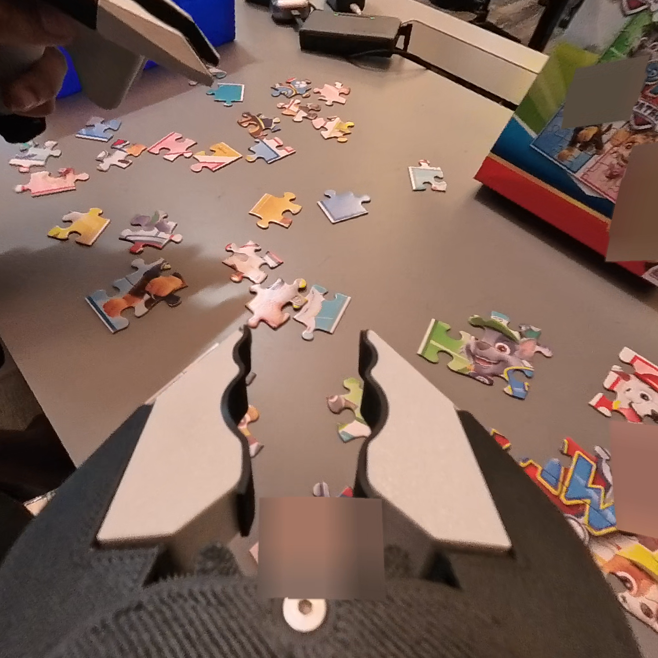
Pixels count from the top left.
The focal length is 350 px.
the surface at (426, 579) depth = 6.4 centimetres
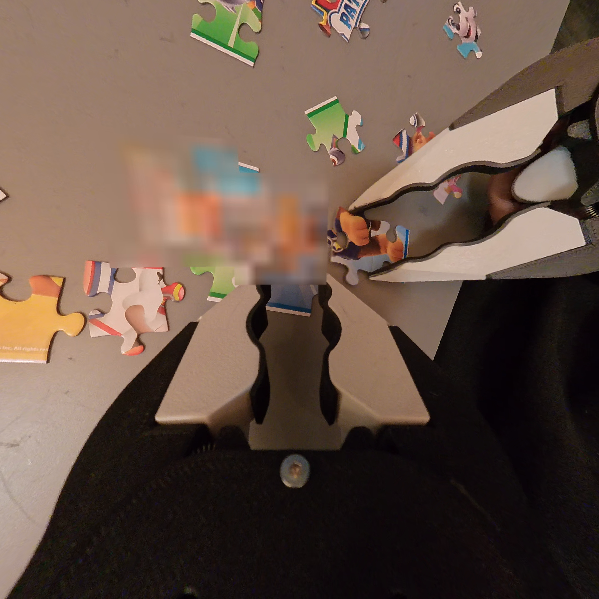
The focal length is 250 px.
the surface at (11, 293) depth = 11.3 centimetres
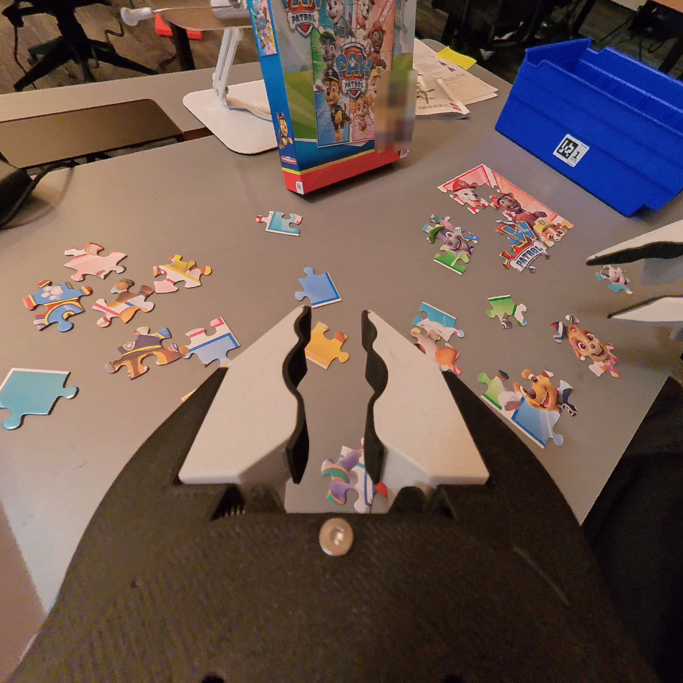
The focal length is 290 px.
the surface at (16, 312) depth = 23.6 centimetres
